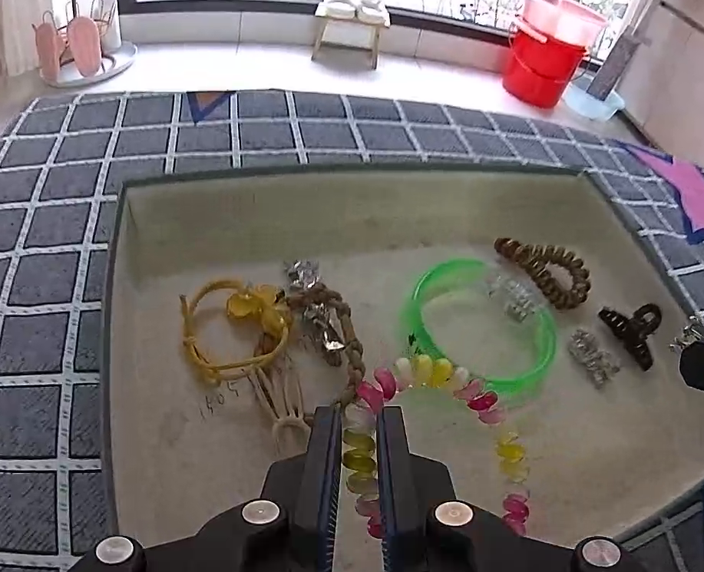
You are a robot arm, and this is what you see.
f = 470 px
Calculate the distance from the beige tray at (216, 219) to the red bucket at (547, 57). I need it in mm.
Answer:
1788 mm
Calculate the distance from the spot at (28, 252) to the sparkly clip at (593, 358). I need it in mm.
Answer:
304 mm
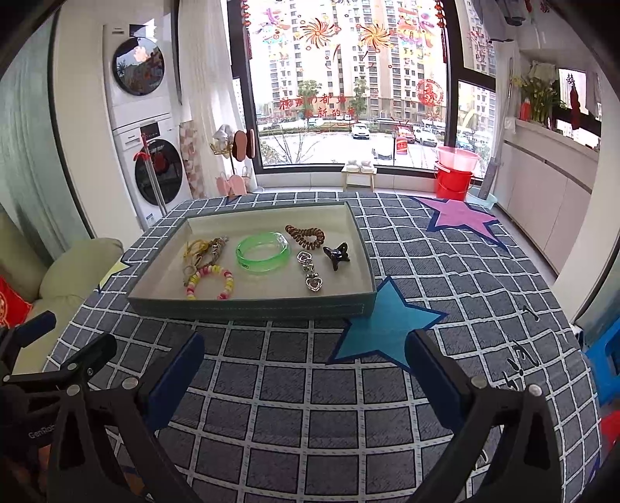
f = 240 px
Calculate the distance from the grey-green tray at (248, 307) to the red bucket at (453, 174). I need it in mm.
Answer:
1846 mm
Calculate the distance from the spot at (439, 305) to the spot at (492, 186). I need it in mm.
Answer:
2115 mm
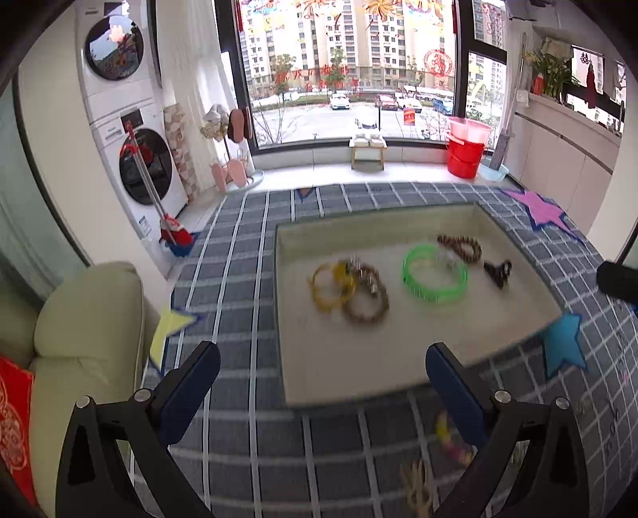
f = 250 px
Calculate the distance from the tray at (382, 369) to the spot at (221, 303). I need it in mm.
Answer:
178 mm
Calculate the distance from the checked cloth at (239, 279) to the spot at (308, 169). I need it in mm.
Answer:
1738 mm
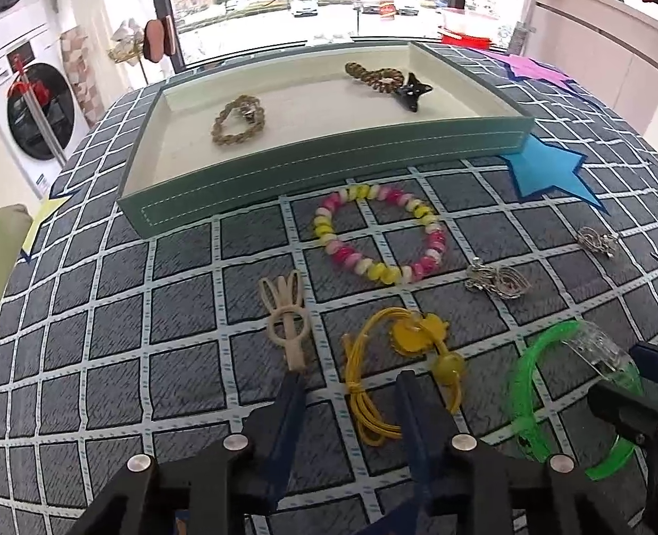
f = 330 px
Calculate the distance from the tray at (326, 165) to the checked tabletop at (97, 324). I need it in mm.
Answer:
161 mm
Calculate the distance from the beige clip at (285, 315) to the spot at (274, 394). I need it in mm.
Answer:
35 mm
